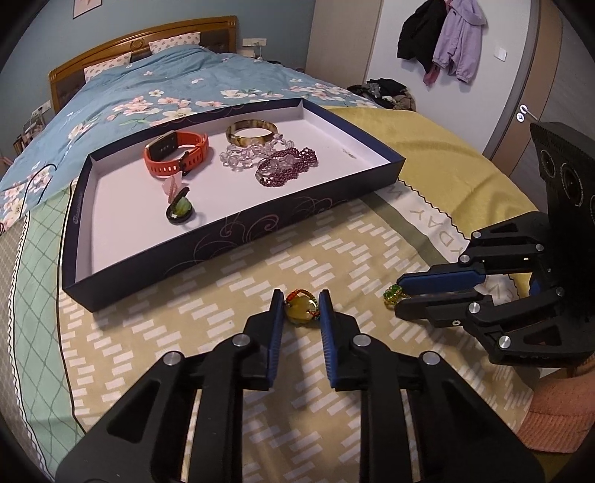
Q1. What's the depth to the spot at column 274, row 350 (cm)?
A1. 8.1 cm

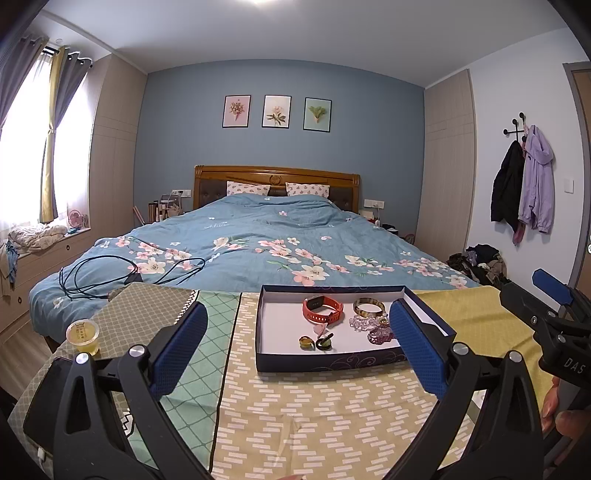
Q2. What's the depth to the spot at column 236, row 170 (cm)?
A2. 226.3 cm

